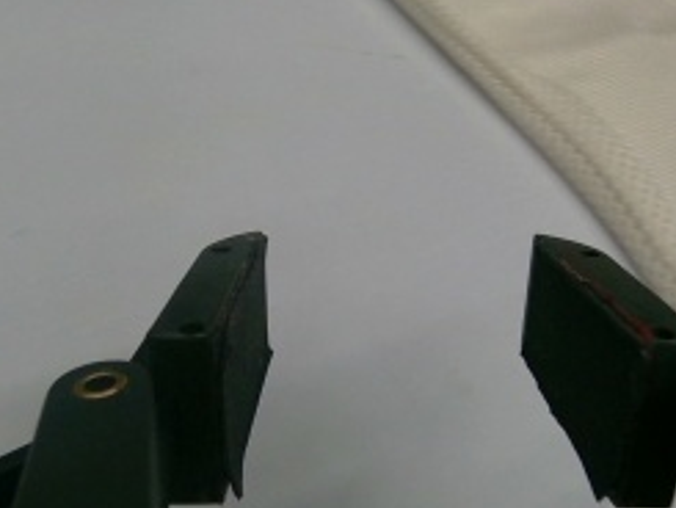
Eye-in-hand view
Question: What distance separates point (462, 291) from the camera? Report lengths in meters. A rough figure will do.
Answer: 0.17 meters

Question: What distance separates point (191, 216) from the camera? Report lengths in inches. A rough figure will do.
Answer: 7 inches

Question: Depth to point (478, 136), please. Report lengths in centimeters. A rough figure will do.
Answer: 22 centimeters

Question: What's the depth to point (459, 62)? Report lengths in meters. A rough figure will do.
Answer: 0.25 meters

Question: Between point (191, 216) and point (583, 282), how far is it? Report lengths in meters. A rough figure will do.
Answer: 0.12 meters

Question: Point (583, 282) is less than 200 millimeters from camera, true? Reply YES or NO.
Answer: YES

